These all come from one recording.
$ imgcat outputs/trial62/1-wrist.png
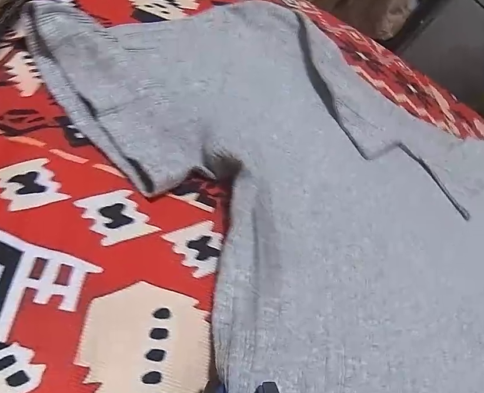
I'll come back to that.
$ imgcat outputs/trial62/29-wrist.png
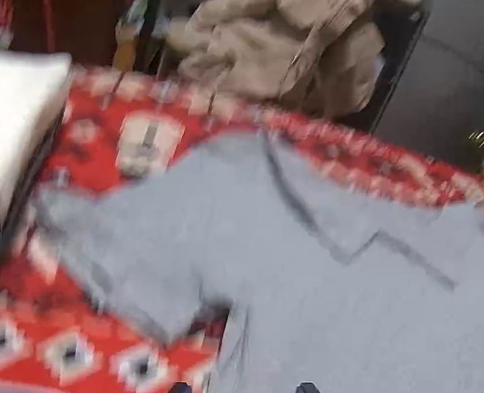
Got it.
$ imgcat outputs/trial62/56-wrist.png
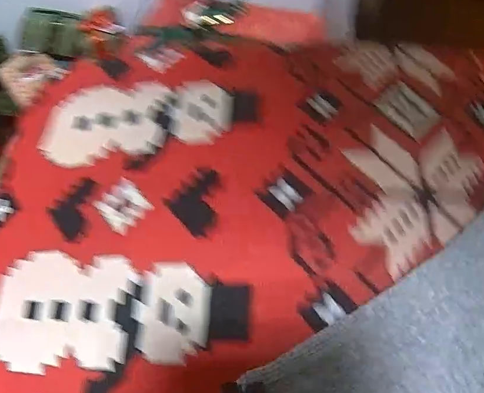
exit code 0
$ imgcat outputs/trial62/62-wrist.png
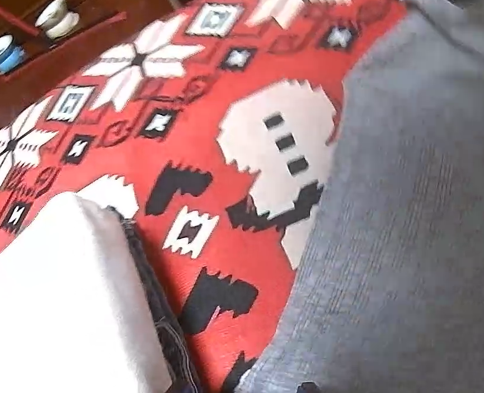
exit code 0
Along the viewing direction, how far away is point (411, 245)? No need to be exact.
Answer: 19 centimeters
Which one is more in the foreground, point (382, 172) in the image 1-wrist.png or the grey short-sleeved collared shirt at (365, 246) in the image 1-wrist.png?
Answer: The grey short-sleeved collared shirt at (365, 246) in the image 1-wrist.png
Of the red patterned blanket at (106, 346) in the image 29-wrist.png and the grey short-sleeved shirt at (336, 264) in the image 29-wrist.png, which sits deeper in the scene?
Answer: The grey short-sleeved shirt
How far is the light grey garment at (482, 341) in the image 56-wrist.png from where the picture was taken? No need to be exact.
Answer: 17 centimeters
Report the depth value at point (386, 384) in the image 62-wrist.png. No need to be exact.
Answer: 16 centimeters
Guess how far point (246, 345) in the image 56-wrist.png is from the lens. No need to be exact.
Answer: 18 centimeters
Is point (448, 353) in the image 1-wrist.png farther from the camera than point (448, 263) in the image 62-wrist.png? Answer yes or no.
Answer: Yes
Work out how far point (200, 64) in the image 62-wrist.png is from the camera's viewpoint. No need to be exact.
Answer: 29 centimeters
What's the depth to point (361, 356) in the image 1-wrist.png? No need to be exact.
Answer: 21 centimeters
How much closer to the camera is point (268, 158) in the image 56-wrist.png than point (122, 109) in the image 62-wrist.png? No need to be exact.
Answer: 6 centimeters
